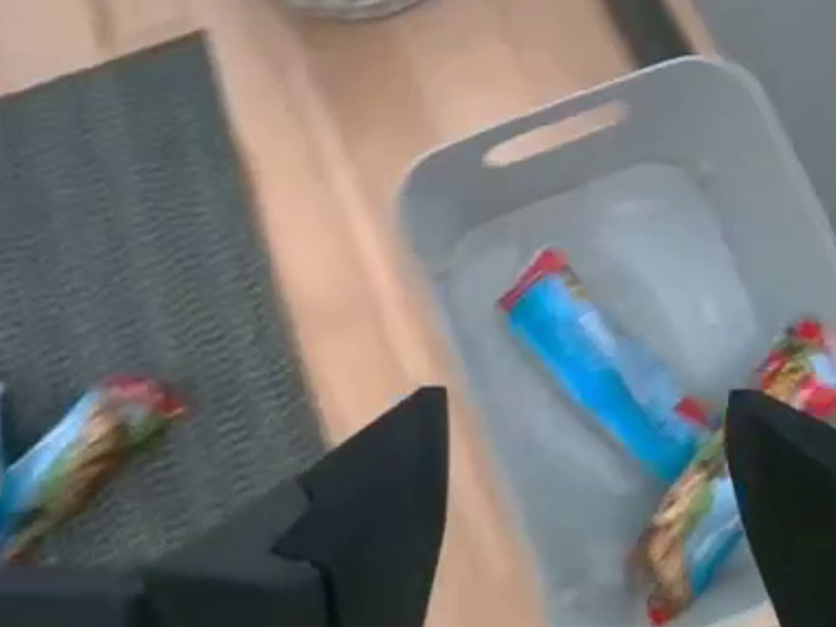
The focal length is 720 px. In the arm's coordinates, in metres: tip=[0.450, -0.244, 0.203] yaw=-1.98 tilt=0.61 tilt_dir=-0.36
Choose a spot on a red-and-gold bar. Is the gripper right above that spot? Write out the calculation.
Red-and-gold bar: pixel (738, 489)
Spot straight below the gripper: (553, 468)
Offset right in the picture ≈ 0.021 m
Offset up in the picture ≈ -0.009 m
Picture right, in the arm's axes = (cos(yaw), sin(yaw)) = (cos(-1.98), sin(-1.98)) = (-0.398, -0.917)
Picture up, in the arm's axes = (-sin(yaw), cos(yaw)) = (0.917, -0.398)
Move = offset right · picture right + offset up · picture up = 0.021 · (-0.398, -0.917) + (-0.009) · (0.917, -0.398) = (-0.017, -0.016) m
Target = tip + move = (0.450, -0.244) + (-0.017, -0.016) = (0.433, -0.260) m
Length of the move = √((-0.017)² + (-0.016)²) = 0.023 m
Lined up (within 0.02 m)? 0.023 ≥ 0.02, so no
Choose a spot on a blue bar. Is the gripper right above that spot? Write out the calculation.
Blue bar: pixel (599, 372)
Spot straight below the gripper: (553, 468)
Offset right in the picture ≈ 0.019 m
Offset up in the picture ≈ 0.038 m
Picture right, in the arm's axes = (cos(yaw), sin(yaw)) = (cos(-1.98), sin(-1.98)) = (-0.398, -0.917)
Picture up, in the arm's axes = (-sin(yaw), cos(yaw)) = (0.917, -0.398)
Move = offset right · picture right + offset up · picture up = 0.019 · (-0.398, -0.917) + 0.038 · (0.917, -0.398) = (0.027, -0.033) m
Target = tip + move = (0.450, -0.244) + (0.027, -0.033) = (0.477, -0.277) m
Length of the move = √(0.027² + (-0.033)²) = 0.043 m
Lined up (within 0.02 m)? 0.043 ≥ 0.02, so no
